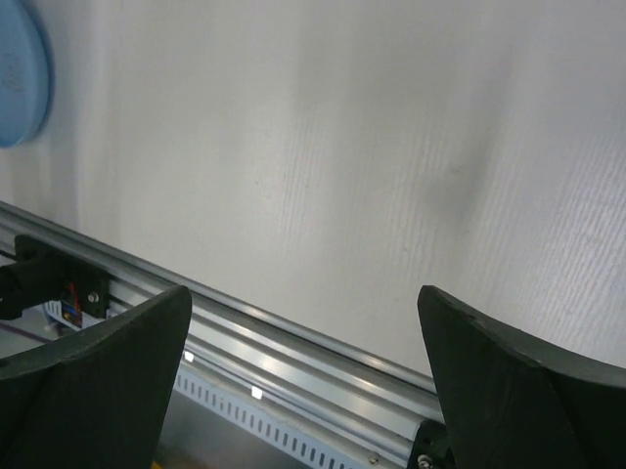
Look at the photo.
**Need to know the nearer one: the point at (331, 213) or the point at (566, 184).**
the point at (566, 184)

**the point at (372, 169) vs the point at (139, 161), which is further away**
the point at (139, 161)

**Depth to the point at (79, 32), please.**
422 mm

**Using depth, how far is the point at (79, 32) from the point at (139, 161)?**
159 mm

